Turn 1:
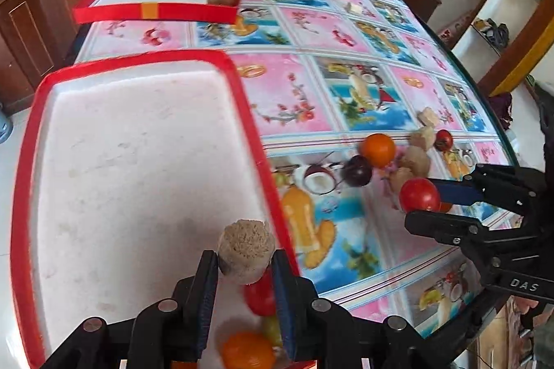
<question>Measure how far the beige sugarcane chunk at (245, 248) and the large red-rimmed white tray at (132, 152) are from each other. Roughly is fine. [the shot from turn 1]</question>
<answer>15 centimetres</answer>
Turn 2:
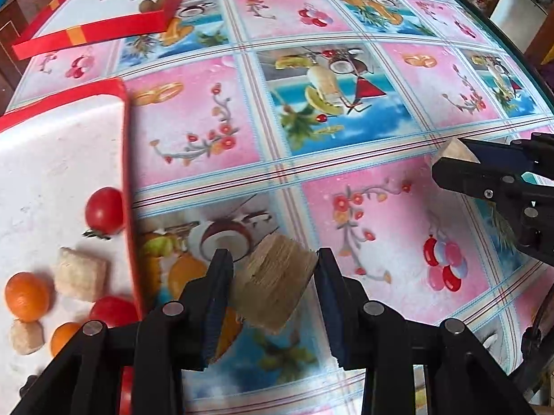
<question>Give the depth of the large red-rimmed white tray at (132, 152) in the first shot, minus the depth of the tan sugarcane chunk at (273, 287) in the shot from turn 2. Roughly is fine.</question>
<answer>11 centimetres</answer>
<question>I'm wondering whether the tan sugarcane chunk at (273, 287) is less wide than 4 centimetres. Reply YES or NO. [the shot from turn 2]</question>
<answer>YES</answer>
